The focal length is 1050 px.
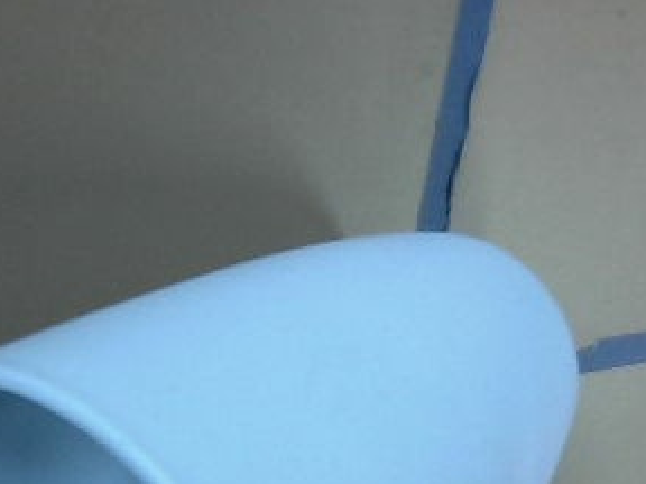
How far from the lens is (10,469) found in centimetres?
15.9

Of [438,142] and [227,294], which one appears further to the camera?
[438,142]

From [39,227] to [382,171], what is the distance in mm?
74

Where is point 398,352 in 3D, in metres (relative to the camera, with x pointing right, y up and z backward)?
(0.010, -0.015, -0.143)

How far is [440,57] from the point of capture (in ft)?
0.718

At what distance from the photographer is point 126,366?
12.1 cm

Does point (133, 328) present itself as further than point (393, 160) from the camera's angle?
No

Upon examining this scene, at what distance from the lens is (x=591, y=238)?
0.877 ft

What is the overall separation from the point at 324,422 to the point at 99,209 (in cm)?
7.4

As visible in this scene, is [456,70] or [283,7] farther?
[456,70]

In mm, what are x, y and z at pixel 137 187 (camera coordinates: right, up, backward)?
(-32, 9, -185)

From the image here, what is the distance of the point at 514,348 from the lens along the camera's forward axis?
0.166 meters

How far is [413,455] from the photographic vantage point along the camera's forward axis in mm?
133

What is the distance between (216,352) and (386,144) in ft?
0.327

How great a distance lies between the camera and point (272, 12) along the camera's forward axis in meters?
0.192

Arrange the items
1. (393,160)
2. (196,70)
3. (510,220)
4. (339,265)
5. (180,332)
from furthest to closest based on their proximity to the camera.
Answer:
(510,220) > (393,160) > (196,70) > (339,265) > (180,332)

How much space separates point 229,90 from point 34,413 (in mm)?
67

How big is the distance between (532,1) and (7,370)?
5.95 inches

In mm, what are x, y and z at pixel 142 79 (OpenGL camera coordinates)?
(-30, 27, -180)

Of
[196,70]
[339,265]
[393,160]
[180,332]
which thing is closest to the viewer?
[180,332]

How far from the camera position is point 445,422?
0.463 ft

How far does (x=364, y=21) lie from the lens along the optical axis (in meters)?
0.205
